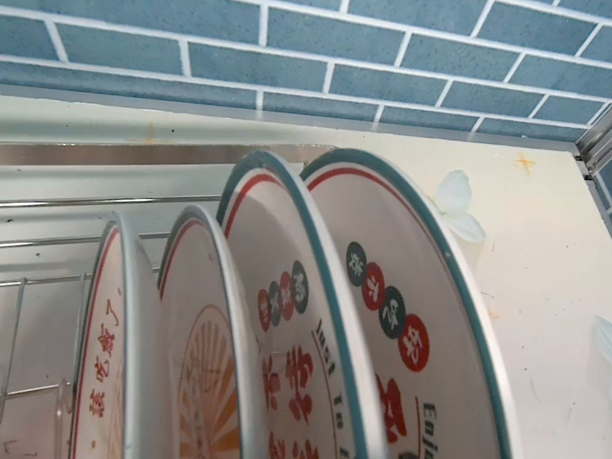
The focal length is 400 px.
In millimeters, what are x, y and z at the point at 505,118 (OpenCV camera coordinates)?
(241, -125, 450)

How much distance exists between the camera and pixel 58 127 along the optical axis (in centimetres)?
36.1

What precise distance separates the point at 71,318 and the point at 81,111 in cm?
17.0

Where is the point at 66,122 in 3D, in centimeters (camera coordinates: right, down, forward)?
(-18.4, -7.9, 36.5)

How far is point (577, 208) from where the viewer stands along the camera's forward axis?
401mm

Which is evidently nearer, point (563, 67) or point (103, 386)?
point (103, 386)

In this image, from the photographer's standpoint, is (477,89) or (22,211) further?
(477,89)

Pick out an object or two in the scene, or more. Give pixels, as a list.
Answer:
- red-lettered plate (292, 366)

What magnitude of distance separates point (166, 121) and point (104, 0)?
3.47 inches

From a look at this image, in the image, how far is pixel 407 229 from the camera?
0.381ft

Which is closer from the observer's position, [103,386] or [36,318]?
[103,386]

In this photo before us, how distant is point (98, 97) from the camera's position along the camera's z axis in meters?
0.39

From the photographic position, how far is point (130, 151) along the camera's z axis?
356 mm

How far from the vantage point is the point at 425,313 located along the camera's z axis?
111mm

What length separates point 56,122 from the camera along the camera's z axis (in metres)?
0.36

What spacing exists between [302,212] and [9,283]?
266 mm

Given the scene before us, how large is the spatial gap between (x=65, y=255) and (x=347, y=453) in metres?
0.29

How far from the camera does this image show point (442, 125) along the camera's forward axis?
0.46 meters
